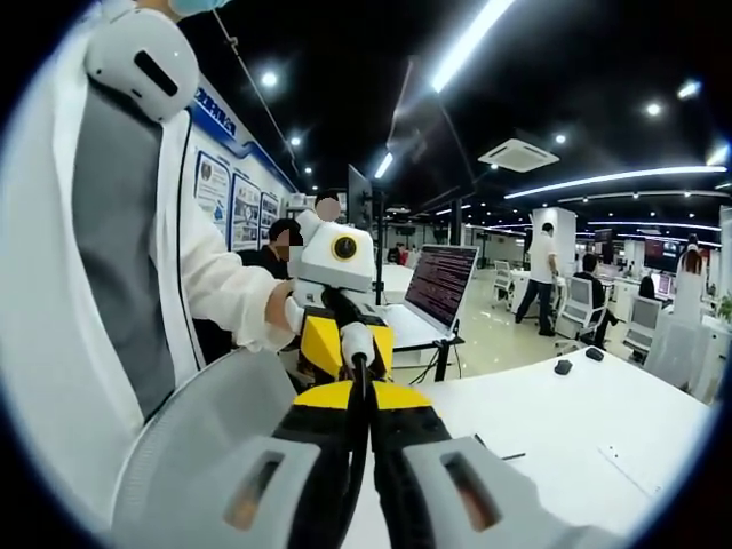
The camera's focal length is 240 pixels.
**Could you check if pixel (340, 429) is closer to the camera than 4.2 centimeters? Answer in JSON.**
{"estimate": false}

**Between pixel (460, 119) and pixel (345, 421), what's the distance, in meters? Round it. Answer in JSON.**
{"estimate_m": 3.09}

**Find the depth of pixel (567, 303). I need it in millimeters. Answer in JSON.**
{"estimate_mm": 2055}

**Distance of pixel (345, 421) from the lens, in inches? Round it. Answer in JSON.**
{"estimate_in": 3}

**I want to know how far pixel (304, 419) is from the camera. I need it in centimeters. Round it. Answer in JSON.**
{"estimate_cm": 7}

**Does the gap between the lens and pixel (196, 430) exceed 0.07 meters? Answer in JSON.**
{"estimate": true}

